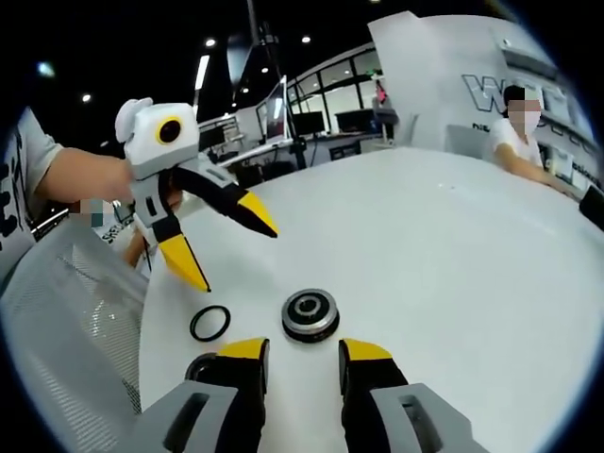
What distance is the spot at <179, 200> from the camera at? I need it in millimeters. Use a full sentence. The distance between the lens and the spot at <179, 200> is 220mm.
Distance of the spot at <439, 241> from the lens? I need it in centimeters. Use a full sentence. The distance between the lens and the spot at <439, 241> is 20.2cm.
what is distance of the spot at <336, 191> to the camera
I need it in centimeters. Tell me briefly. The camera is separated from the spot at <336, 191> by 40.0cm.
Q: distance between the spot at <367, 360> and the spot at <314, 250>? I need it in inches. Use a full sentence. In the real scene, the spot at <367, 360> and the spot at <314, 250> are separated by 6.6in, point to point.
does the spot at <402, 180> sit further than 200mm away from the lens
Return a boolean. true
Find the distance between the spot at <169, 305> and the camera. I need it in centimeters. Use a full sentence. Along the camera's viewing axis, the spot at <169, 305> is 18.9cm out.
